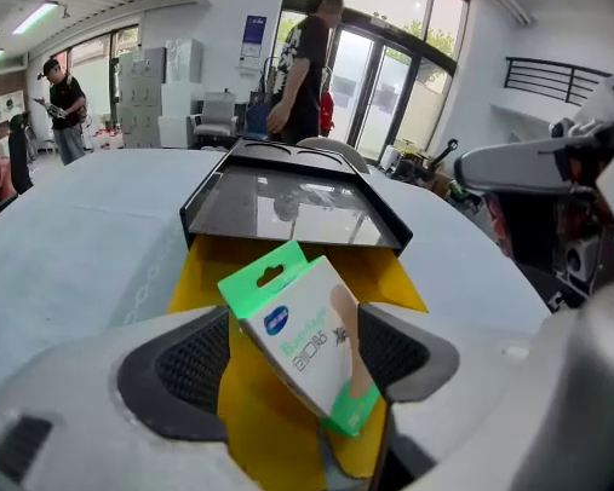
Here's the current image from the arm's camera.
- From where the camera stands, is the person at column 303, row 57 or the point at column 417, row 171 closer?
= person at column 303, row 57
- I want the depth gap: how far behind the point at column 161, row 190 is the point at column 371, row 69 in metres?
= 1.97
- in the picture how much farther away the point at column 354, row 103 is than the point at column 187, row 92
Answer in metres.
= 0.99
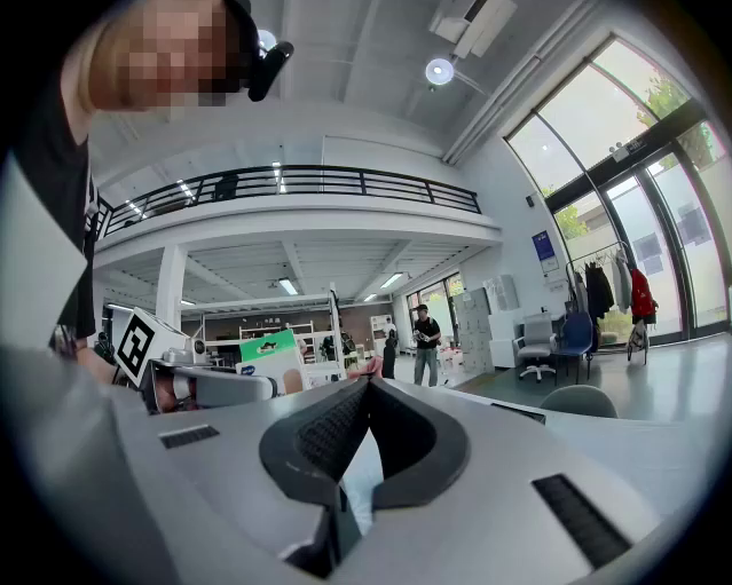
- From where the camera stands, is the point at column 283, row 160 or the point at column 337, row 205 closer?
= point at column 337, row 205
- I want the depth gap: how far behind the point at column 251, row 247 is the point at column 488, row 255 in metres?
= 0.58
